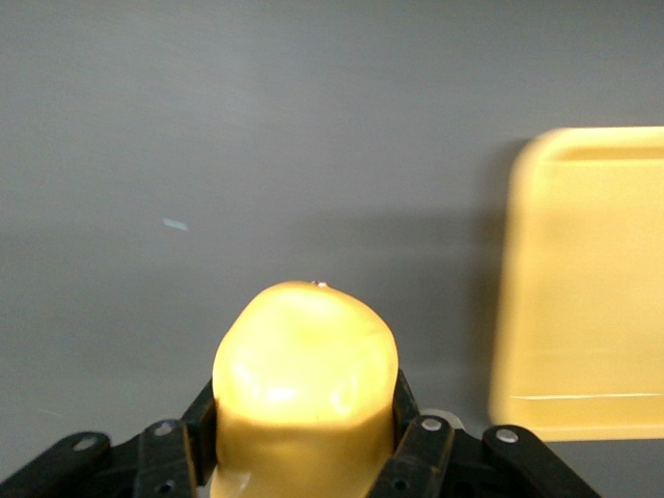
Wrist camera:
[request] Which sits closer to the camera, the potato at x=307, y=384 or point x=34, y=313, in this frame?
[reply] The potato at x=307, y=384.
[request] Determine the distance from point x=552, y=427 to point x=208, y=49. I need it in cm.
[reply] 41 cm.
[request] Estimate, in the real 3D scene, the distance from the tray at x=587, y=270 to the potato at x=307, y=384. I need it in cm.
[reply] 30 cm.
[request] distance point x=307, y=385 and point x=188, y=323
I need it in cm.
[reply] 24 cm.
[request] Let me know whether point x=604, y=284 is farther from the camera than 19 cm. True or false?
[reply] True.
[request] How far is point x=604, y=284 away from point x=34, y=313? I need it in cm.
[reply] 48 cm.
[request] What's the distance from my viewpoint to the tray at x=587, y=270? I need it in cm.
[reply] 33 cm.
